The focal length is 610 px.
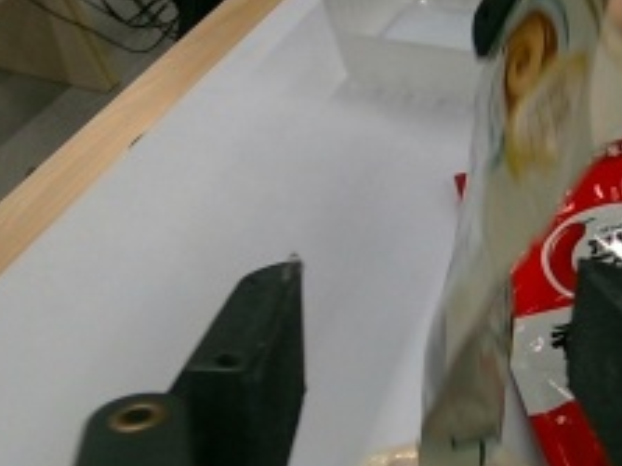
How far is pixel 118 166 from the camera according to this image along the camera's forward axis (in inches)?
18.27

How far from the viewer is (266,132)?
0.456 meters

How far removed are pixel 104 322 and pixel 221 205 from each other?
105 mm

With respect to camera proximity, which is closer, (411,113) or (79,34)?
(411,113)

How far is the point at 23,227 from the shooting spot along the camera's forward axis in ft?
1.547

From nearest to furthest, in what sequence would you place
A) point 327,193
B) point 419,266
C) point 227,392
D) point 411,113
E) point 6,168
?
point 227,392
point 419,266
point 327,193
point 411,113
point 6,168

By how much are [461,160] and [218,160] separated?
0.172 m

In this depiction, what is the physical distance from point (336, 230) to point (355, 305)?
0.059 metres

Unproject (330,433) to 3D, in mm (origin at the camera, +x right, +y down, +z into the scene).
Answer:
(10, 97, 288)

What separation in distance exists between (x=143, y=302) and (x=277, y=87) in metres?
0.212

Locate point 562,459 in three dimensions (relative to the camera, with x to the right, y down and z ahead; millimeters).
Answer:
(107, 96, 242)

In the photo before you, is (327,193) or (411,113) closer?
(327,193)

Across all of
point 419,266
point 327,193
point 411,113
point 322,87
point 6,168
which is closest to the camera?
point 419,266

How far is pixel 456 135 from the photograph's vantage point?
1.352ft

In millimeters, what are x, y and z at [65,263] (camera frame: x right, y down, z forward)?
(-157, 20, 406)

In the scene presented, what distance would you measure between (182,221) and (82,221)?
0.074m

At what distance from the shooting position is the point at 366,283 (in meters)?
0.343

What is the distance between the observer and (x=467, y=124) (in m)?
0.416

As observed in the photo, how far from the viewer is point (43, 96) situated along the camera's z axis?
1.768 m

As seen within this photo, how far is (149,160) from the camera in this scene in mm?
462

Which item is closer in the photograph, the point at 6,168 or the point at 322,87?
the point at 322,87

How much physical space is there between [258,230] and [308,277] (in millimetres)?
54

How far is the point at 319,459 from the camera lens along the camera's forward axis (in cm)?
28.1
